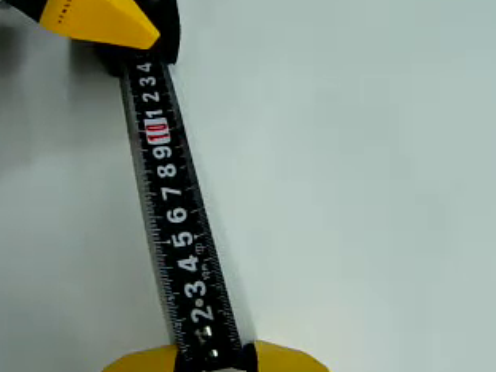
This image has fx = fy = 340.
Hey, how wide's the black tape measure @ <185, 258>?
0.022m
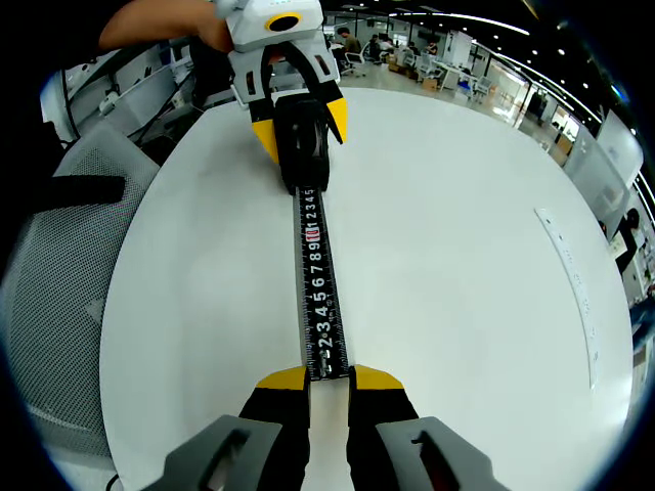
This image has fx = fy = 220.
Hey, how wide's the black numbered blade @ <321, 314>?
0.022m
